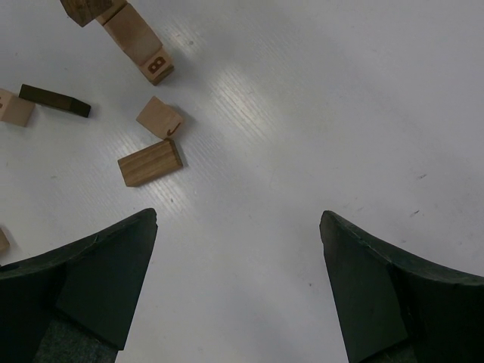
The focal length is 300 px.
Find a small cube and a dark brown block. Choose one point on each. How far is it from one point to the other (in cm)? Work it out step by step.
Small cube: at (159, 117), depth ~ 28.6 cm
Dark brown block: at (35, 94), depth ~ 29.9 cm
Offset in the image plane ~ 13.3 cm
Depth offset = 29.9 - 28.6 = 1.3 cm
Distance = sqrt(offset in the image plane**2 + depth offset**2) = sqrt(13.3**2 + 1.3**2) = 13.4 cm
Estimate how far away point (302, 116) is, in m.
0.30
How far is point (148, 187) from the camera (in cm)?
31.3
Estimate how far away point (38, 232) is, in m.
0.32
